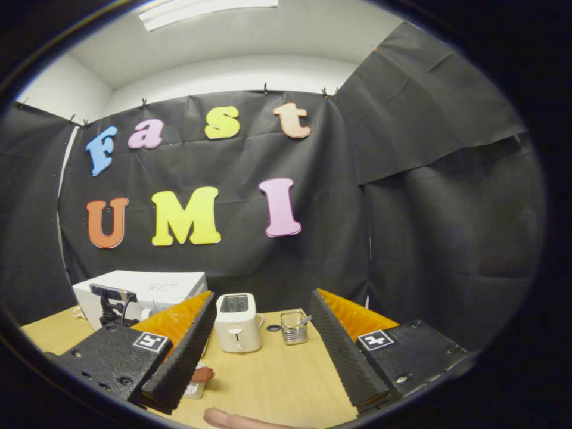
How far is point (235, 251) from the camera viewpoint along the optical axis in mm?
812

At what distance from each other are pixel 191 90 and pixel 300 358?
1.662 metres

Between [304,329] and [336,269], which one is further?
[336,269]

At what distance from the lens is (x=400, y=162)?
2.117 feet

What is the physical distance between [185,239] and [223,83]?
3.966 feet

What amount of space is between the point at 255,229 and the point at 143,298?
579 mm

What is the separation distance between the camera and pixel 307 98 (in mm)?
995

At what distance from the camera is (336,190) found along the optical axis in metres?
0.902

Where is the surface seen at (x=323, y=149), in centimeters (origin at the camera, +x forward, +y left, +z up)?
(93.0, -20.3, 38.2)

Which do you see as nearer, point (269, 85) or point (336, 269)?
point (336, 269)

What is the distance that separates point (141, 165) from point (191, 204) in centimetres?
40.1

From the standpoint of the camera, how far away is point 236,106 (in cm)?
92.2

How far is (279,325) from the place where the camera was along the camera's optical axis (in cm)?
59.8

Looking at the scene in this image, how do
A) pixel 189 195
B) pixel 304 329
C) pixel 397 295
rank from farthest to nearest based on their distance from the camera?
1. pixel 189 195
2. pixel 397 295
3. pixel 304 329

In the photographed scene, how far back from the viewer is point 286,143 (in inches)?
36.51

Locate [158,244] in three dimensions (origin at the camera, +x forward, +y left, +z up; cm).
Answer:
(73.8, 59.3, -16.1)

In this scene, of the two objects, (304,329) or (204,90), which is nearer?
(304,329)

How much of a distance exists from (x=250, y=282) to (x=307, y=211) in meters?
0.451

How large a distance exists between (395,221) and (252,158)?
0.733 metres

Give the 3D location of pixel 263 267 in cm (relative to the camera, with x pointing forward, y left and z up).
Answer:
(82.0, 9.8, -27.1)

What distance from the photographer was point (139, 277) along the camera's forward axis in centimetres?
49.5

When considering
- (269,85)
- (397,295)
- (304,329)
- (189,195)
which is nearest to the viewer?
(304,329)

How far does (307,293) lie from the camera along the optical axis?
83.1 centimetres
